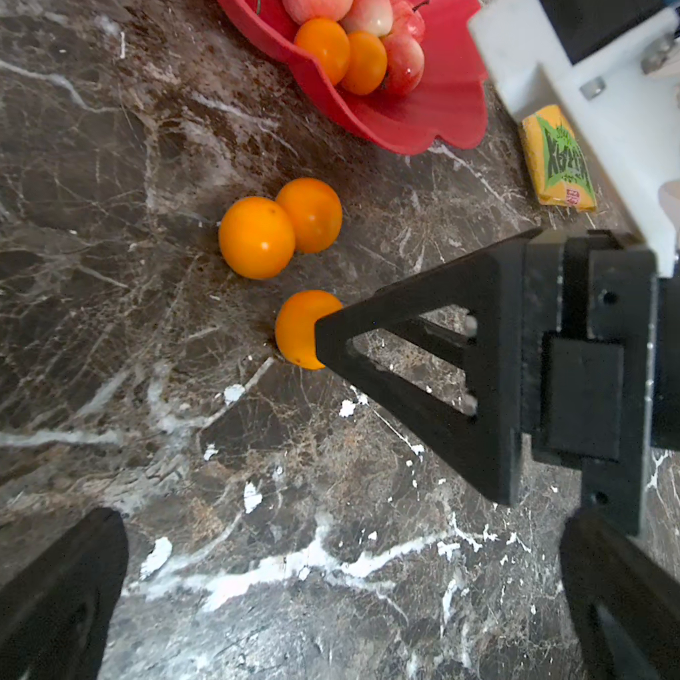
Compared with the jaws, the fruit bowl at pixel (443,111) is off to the right.
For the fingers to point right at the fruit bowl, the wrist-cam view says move up.
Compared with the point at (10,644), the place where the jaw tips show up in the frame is higher.
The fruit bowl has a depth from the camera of 11.9 inches.
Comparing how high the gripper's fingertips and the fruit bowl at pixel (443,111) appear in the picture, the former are lower.
